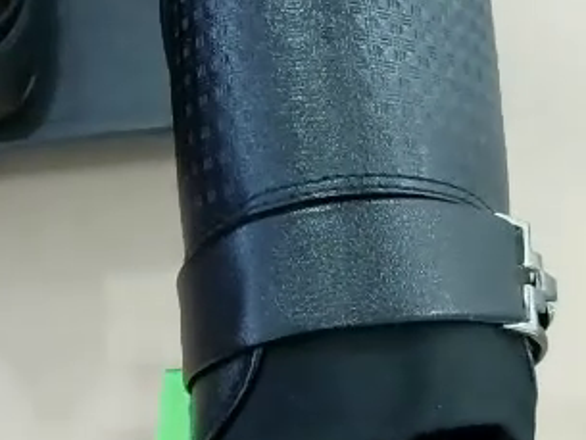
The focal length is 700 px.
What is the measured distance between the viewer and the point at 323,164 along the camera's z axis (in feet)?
0.353

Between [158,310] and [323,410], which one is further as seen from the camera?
[158,310]

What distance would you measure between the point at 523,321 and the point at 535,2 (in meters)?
0.467

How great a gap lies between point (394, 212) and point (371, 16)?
34mm

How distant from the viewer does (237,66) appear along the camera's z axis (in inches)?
4.53

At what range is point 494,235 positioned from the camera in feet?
0.369

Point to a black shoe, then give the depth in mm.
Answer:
(341, 91), 111 mm

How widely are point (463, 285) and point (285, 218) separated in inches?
1.17

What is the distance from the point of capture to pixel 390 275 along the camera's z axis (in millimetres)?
103

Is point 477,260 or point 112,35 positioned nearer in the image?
point 477,260

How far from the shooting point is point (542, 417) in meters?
0.419

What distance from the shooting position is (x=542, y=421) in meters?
0.418

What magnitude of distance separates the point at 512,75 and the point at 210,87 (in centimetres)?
41.9

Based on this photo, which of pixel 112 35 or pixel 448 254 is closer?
pixel 448 254

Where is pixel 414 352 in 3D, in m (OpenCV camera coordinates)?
(0.018, 0.020, 0.102)

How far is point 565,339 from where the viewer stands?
43.7 cm

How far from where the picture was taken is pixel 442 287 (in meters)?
0.105

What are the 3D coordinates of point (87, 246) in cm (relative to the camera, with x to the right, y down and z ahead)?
(-12.2, 1.6, 40.3)
